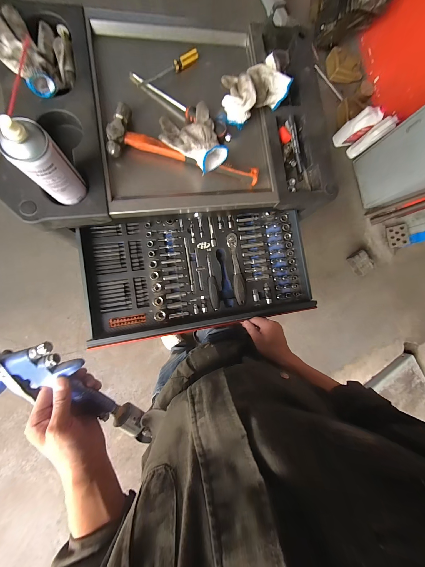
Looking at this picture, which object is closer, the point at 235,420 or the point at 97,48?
the point at 235,420

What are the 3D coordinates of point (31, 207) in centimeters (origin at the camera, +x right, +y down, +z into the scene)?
(-34.9, -14.6, 39.2)

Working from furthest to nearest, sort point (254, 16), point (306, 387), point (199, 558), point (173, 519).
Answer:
point (254, 16), point (306, 387), point (173, 519), point (199, 558)

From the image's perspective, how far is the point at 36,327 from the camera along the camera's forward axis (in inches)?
49.85

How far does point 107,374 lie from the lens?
1290mm

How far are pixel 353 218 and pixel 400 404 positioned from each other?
1.515 m

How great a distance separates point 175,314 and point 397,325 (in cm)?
192.0

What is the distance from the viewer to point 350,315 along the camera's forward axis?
158.6 centimetres

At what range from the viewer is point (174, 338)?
4.266 ft

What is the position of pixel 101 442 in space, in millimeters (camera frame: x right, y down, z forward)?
(-161, 230, 295)

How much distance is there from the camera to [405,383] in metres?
1.629

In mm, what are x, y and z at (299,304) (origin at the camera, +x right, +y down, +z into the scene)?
(241, 58, 568)

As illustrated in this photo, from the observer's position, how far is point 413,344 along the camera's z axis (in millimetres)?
1634

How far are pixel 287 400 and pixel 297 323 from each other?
132.7 centimetres

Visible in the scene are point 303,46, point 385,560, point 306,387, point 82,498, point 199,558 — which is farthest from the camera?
point 303,46

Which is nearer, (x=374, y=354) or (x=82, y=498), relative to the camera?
(x=82, y=498)

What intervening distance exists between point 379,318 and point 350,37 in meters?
2.214

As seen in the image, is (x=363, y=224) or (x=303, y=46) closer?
(x=303, y=46)

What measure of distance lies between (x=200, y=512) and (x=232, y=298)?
1.366ft

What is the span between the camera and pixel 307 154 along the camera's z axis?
1.671 feet

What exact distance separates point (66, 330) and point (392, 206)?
2515 mm

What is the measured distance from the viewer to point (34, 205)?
39.1 centimetres

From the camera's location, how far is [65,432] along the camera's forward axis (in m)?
0.249
